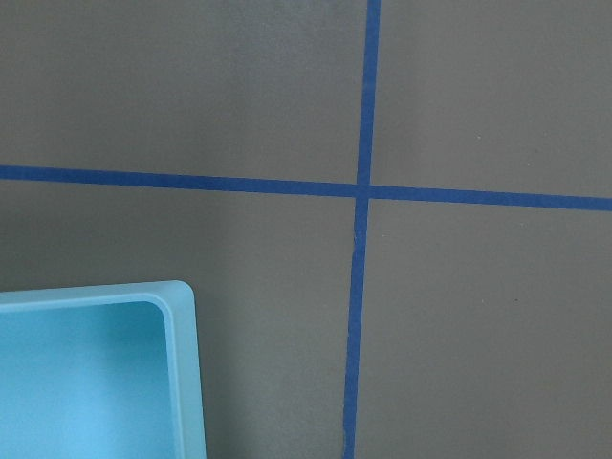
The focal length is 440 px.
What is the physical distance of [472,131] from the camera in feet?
1.115

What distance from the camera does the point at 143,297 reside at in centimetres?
22.5

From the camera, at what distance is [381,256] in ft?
1.114

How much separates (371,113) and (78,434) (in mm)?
324

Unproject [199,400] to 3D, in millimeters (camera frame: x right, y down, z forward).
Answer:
(-77, 124, 317)

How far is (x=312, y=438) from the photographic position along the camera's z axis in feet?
1.121

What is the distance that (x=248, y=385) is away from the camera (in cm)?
33.7

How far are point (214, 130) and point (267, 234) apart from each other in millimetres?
87

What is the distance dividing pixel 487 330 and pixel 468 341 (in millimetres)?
18

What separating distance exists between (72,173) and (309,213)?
0.177 metres

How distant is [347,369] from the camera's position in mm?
341

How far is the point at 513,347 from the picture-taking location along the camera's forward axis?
349mm

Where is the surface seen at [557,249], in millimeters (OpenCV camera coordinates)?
(198, 17, 348)

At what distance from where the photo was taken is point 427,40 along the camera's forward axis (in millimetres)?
335

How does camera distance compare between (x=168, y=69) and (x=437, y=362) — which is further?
(x=437, y=362)

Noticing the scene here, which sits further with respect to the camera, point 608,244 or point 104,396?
point 608,244

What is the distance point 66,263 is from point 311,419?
219 mm

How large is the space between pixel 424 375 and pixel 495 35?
26.8 centimetres

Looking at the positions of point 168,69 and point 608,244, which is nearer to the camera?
point 168,69

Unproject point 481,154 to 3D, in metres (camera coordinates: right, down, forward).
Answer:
(0.135, -0.057, 0.341)

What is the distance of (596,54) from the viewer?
0.343 metres
